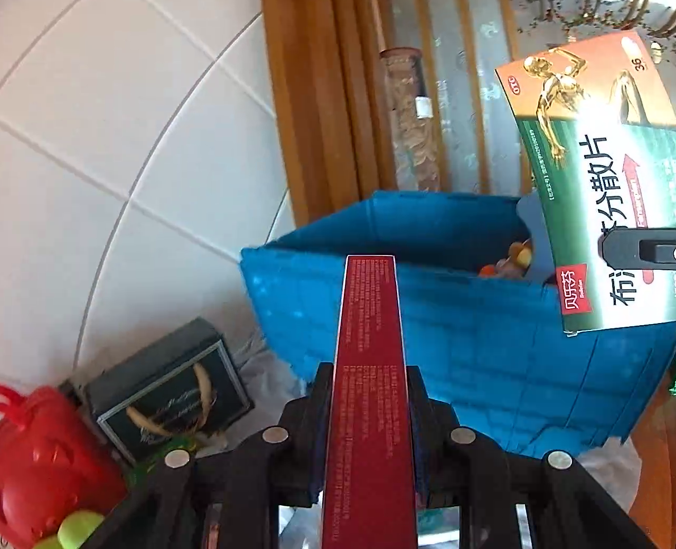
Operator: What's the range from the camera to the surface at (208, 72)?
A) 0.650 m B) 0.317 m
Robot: A)
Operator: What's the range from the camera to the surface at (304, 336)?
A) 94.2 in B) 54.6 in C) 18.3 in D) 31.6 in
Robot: C)
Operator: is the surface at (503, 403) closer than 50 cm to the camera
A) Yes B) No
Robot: A)
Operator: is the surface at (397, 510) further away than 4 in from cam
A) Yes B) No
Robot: B)
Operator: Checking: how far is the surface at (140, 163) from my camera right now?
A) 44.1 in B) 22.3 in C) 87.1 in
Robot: B)
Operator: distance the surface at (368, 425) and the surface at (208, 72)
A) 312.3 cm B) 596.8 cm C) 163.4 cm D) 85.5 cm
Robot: D)
